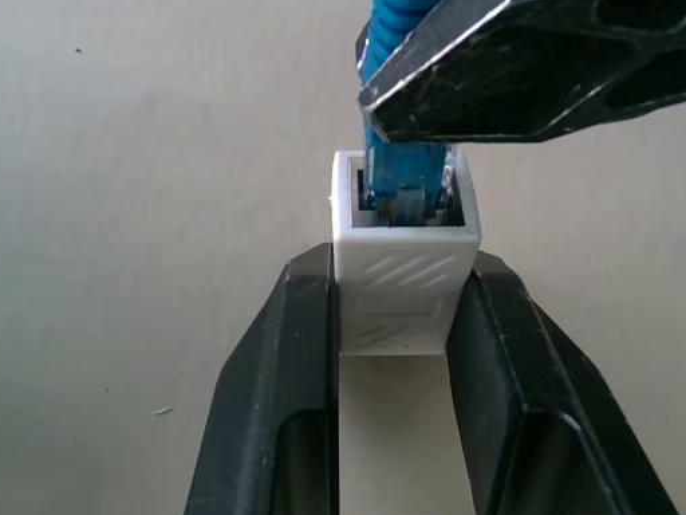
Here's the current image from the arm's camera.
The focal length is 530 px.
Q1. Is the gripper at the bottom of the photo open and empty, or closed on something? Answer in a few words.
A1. Closed on a white block

Q2. Range to the white coupler at (405, 274)?
A2. Roughly 77 mm from the viewpoint.

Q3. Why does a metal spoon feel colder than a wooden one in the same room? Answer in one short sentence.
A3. Metal conducts heat away from your hand faster than wood does.

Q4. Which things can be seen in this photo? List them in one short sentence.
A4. There is a white box-shaped connector, a blue cable with a clear blue plug, black gripper fingers and a pale surface with a few specks.

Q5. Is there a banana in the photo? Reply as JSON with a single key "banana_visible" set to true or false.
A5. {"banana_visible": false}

